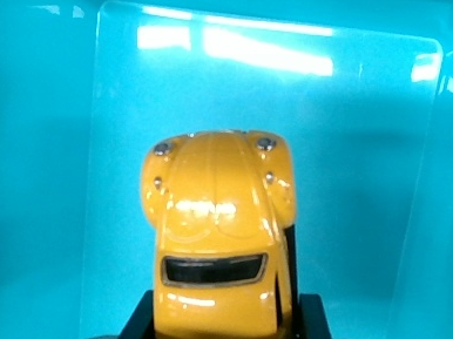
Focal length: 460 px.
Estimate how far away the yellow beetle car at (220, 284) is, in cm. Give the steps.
Physical size ≈ 3.8 cm
Opposite edges: (154, 290), (290, 278)
Size in pixels = sqrt((290 - 154)^2 + (290 - 278)^2) = 137 px
Depth = focal length * physical size / size in pixels = 460 * 3.8 / 137 = 12.8 cm
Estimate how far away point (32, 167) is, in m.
0.263
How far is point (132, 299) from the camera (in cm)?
33.3
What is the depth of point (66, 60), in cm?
27.6
